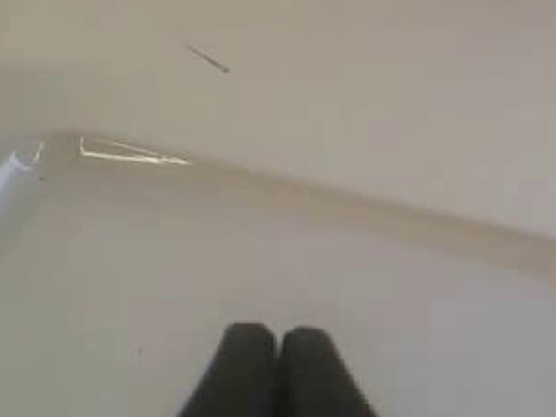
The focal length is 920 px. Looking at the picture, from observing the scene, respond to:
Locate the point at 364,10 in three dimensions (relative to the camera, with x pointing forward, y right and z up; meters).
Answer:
(0.530, 0.050, 0.115)

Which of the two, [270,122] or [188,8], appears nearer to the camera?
[270,122]

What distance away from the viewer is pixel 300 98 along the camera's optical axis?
0.451 metres

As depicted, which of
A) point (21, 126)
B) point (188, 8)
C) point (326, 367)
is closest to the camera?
point (326, 367)

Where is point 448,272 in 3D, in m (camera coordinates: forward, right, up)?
(0.358, 0.065, -0.024)

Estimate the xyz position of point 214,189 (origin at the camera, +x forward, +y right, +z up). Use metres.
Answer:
(0.390, -0.027, 0.008)

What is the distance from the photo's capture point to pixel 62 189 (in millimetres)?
385

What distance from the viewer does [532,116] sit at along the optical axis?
0.448m

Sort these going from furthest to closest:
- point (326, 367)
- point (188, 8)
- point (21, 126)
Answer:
point (188, 8) → point (21, 126) → point (326, 367)

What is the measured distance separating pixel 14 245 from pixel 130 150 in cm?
7.3

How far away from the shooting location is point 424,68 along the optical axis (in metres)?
0.480

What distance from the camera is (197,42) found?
1.608ft

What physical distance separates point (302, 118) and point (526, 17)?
6.98 inches

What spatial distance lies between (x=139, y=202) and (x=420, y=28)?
0.216 meters

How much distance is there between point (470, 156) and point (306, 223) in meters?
0.093

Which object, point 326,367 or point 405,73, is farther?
point 405,73

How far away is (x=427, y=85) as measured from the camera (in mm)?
467

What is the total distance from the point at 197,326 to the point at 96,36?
8.57 inches

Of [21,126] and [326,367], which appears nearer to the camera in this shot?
[326,367]

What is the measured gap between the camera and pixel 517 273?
1.181 feet

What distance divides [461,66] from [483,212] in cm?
12.2

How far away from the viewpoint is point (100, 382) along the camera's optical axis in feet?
1.013

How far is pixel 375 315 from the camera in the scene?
0.338 metres
